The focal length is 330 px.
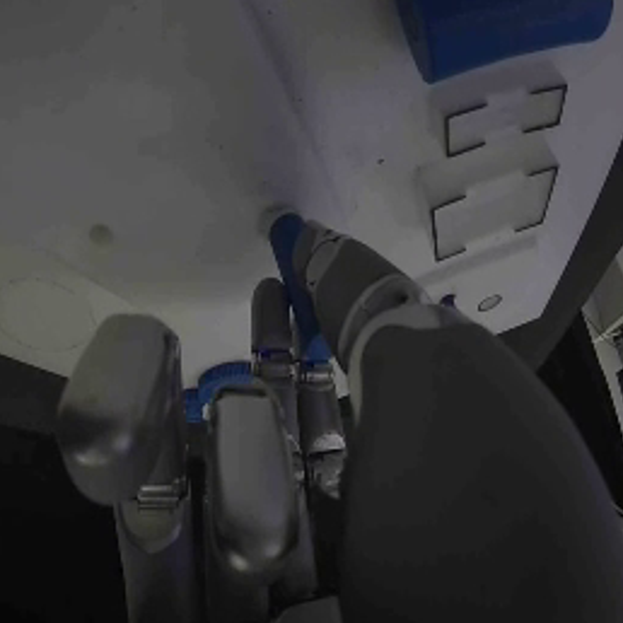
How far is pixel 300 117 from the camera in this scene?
0.12 metres

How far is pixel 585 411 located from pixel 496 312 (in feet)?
4.37

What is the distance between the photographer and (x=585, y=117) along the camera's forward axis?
122mm

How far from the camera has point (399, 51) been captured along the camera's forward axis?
0.10 m

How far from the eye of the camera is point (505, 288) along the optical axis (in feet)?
0.77

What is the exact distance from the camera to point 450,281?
0.698ft

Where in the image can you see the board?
[90,112]

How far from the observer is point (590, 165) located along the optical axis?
14.8cm

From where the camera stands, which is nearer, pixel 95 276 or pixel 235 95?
pixel 235 95

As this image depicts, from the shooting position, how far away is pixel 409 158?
0.461 ft

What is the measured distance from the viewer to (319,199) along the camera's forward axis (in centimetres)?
13.6

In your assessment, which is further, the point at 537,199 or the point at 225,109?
the point at 537,199

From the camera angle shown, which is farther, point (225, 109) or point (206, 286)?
point (206, 286)

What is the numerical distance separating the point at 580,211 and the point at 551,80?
116mm

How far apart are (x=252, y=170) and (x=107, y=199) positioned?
54 mm

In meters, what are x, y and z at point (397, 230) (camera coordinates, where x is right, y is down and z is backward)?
(0.046, -0.037, -0.176)

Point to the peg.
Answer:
(288, 242)

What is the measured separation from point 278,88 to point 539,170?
4.59 inches

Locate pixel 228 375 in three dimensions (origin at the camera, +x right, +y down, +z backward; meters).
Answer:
(-0.063, 0.037, -0.241)
